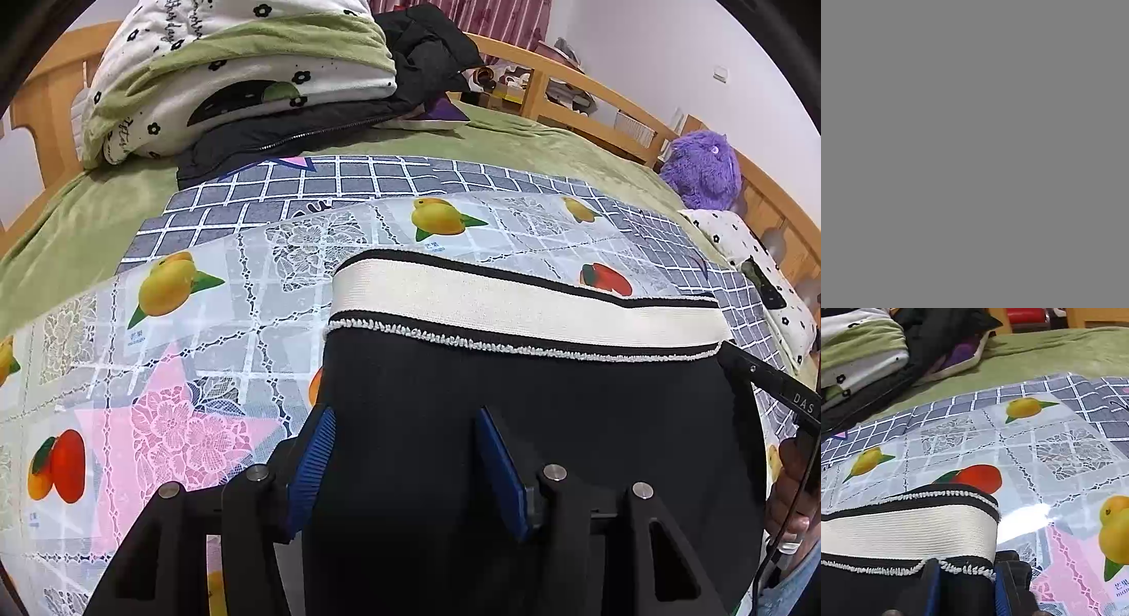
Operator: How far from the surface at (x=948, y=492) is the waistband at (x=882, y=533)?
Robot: around 2.0 inches
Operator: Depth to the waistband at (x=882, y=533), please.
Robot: around 5.7 inches
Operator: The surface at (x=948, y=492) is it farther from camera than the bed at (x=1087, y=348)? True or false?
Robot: false
